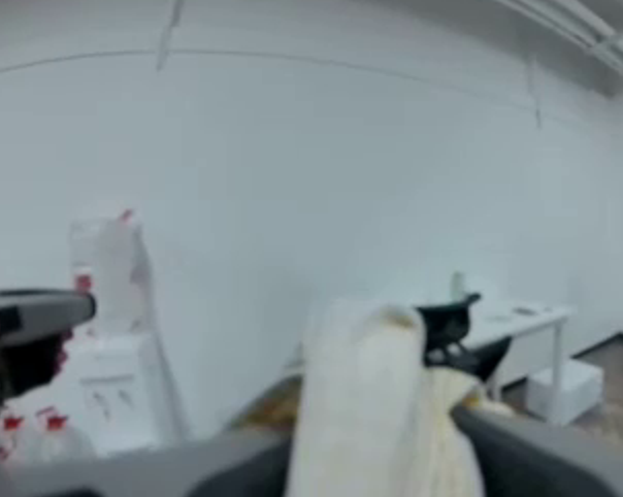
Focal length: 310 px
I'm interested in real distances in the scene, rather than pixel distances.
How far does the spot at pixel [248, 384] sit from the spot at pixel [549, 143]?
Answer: 2.71 m.
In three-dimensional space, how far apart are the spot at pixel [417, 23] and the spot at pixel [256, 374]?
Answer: 2.32 m.
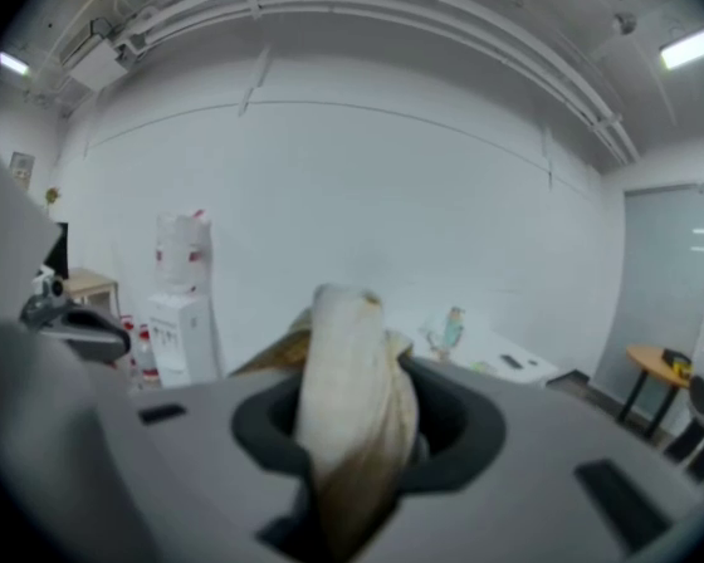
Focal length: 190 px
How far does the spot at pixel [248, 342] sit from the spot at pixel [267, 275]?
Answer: 0.48 m.
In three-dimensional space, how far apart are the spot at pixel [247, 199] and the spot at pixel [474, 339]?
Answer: 1.67 m.
